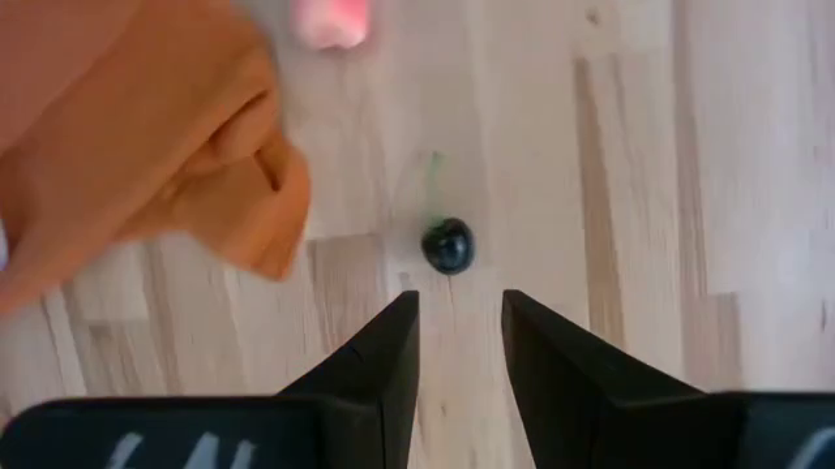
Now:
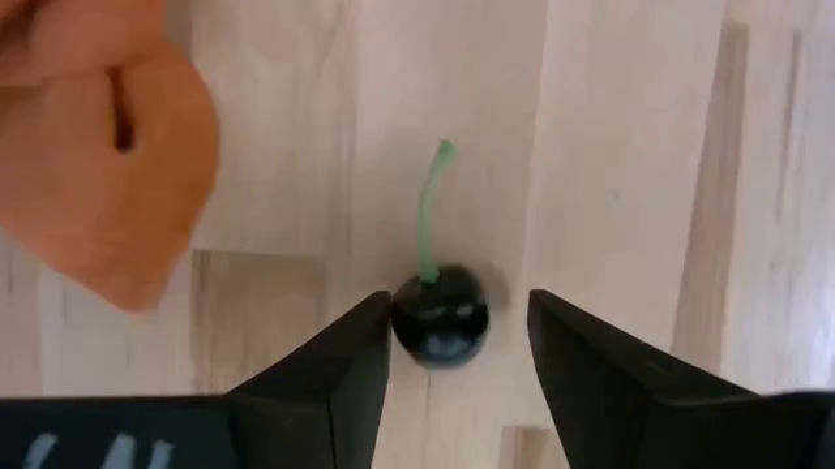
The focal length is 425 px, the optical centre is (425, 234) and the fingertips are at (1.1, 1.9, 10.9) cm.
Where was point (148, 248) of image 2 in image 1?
[284, 243]
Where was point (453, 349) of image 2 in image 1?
[458, 260]
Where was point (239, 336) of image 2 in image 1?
[339, 287]
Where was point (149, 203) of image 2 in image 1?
[285, 217]
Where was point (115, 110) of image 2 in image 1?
[264, 172]
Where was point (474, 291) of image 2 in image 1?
[463, 229]
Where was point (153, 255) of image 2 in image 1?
[287, 247]
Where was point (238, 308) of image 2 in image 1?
[336, 270]
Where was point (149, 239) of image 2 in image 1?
[285, 237]
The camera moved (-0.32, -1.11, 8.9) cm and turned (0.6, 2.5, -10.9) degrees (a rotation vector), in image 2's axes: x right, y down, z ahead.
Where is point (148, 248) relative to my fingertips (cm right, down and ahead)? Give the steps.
In image 1: (284, 243)
Lens distortion: small
Corrected for the turn = (284, 243) rotated by (-0.6, -2.5, 10.9) degrees = (264, 219)
Disparity in x = 264 - 148 = 116 px
Pixels from centre = 264 - 425 = -161 px
Depth = (focal length * move right - pixels from centre * move ahead) / disparity = (425 * (-0.32) - (-161) * 8.9) / 116 = (-136 - (-1432.9)) / 116 = 1296.9 / 116 = 11.2 cm
Right of the camera = (x - centre x) * depth / focal length = (148 - 425) * 11.2 / 425 = -7.3 cm
Down from the camera = (y - centre y) * depth / focal length = (248 - 234) * 11.2 / 425 = 0.4 cm
From the fingertips = (right, down, depth) - fingertips = (-7.3, 0.4, 11.2) - (1.1, 1.9, 10.9) = (-8.4, -1.5, 0.3) cm
If I closed now, would that point be between the fingertips? no
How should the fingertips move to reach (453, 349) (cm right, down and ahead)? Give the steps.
In image 1: (458, 260)
Lens distortion: small
Corrected for the turn = (458, 260) rotated by (-0.6, -2.5, 10.9) degrees = (434, 268)
Disparity in y = 268 - 349 = -81 px
Pixels from centre = 268 - 234 = 34 px
Depth = (focal length * move down - pixels from centre * move ahead) / disparity = (425 * (-1.11) - 34 * 8.9) / (-81) = (-471.75 - 302.6) / (-81) = -774.35 / (-81) = 9.6 cm
Right of the camera = (x - centre x) * depth / focal length = (453 - 425) * 9.6 / 425 = 0.6 cm
Down from the camera = (y - centre y) * depth / focal length = (349 - 234) * 9.6 / 425 = 2.6 cm
From the fingertips = (right, down, depth) - fingertips = (0.6, 2.6, 9.6) - (1.1, 1.9, 10.9) = (-0.5, 0.7, -1.3) cm
If I closed now, would that point be between the fingertips? yes
